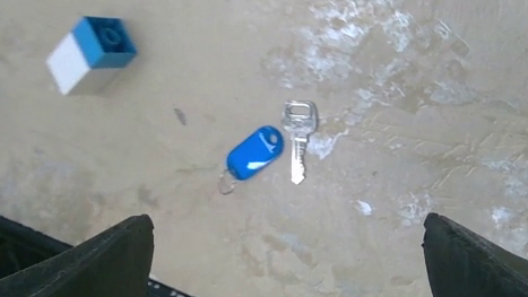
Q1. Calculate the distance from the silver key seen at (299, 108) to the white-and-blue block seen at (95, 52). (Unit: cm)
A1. 16.3 cm

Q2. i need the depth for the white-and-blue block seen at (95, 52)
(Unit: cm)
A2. 36.3 cm

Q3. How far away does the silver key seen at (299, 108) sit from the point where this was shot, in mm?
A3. 321 mm

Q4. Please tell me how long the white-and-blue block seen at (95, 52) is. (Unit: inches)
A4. 2.9 in

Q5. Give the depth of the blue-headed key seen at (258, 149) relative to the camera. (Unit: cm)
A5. 33.5 cm

